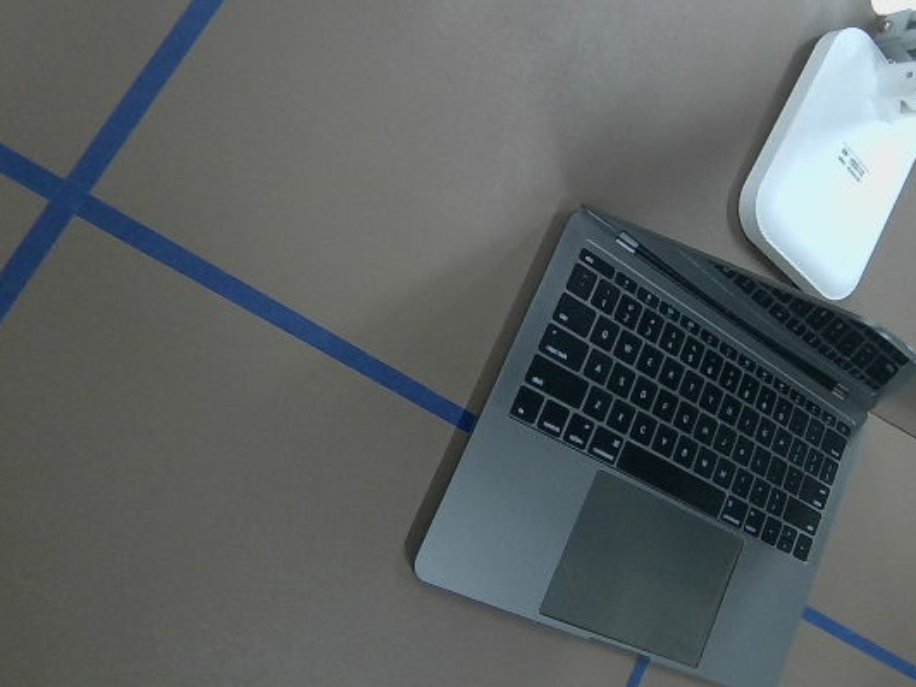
What width must the gripper clear to close on the keyboard at <631, 381>?
(a) 5.6 cm
(b) 10.3 cm
(c) 18.9 cm
b
